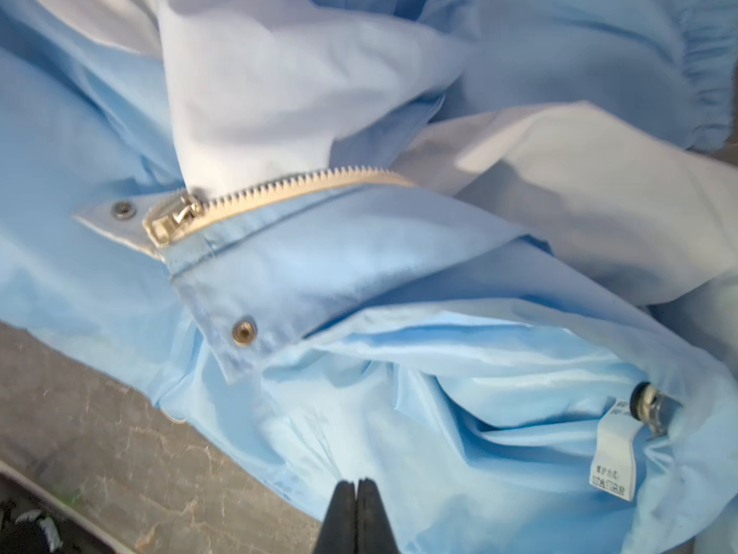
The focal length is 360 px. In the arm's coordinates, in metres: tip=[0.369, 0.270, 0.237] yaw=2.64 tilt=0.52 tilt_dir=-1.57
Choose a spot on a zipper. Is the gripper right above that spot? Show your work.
Zipper: pixel (187, 212)
Where the gripper would land: (402, 390)
Error right in the image ≈ -0.067 m
Error up in the image ≈ 0.079 m
Image right, in the arm's axes = (cos(yaw), sin(yaw)) = (cos(2.64), sin(2.64)) = (-0.877, 0.481)
Image up, in the arm's axes = (-sin(yaw), cos(yaw)) = (-0.481, -0.877)
Move = error right × image right + error up × image up = -0.067 × (-0.877, 0.481) + 0.079 × (-0.481, -0.877) = (0.021, -0.102) m
Goal = tip + move = (0.369, 0.270) + (0.021, -0.102) = (0.390, 0.168) m
Distance to move = √(0.021² + (-0.102)²) = 0.104 m
Lined up (within 0.02 m)? 0.104 ≥ 0.02, so no
